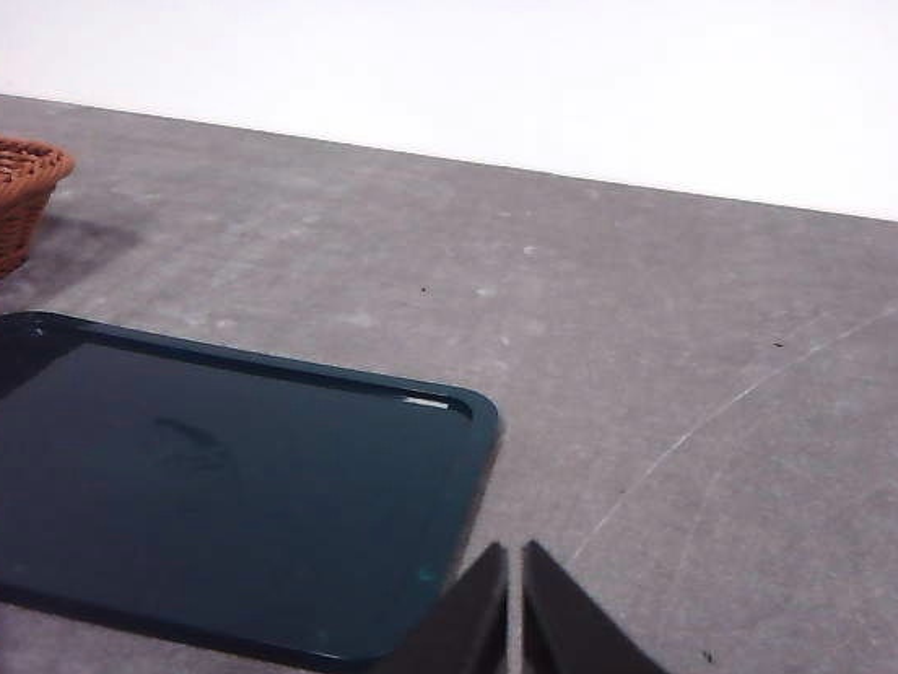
Prompt: Say how far the tool tip is from the flat black tray @ (222, 487).
Response: About 212 millimetres

